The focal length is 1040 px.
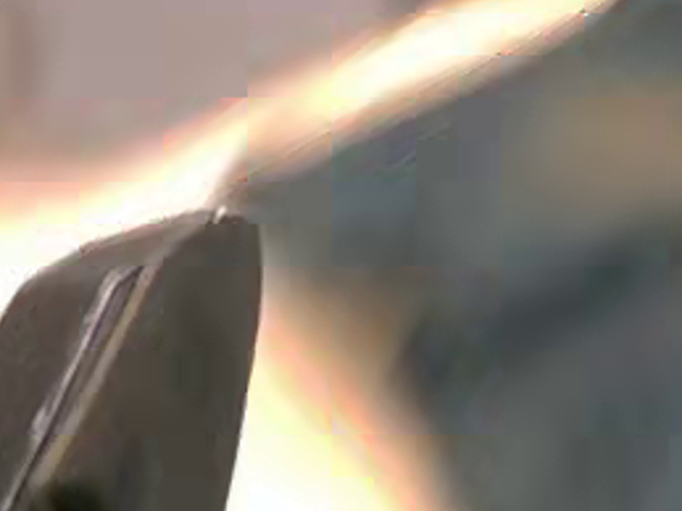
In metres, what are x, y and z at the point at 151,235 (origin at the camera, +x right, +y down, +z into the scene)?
(-0.015, -0.002, 0.085)

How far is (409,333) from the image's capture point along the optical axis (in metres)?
0.306

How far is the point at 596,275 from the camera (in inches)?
11.99

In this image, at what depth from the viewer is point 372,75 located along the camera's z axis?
431mm

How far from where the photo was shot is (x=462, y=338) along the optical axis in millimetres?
298

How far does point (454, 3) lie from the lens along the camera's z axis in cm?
46.4

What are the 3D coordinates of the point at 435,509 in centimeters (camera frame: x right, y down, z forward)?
(2.4, 6.4, 26.3)

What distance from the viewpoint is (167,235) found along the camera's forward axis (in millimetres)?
84

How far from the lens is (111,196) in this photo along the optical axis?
40.8cm

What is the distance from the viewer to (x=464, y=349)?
0.295 metres

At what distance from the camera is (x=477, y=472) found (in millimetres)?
266

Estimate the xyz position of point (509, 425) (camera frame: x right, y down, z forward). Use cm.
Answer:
(4.5, 4.5, 27.2)
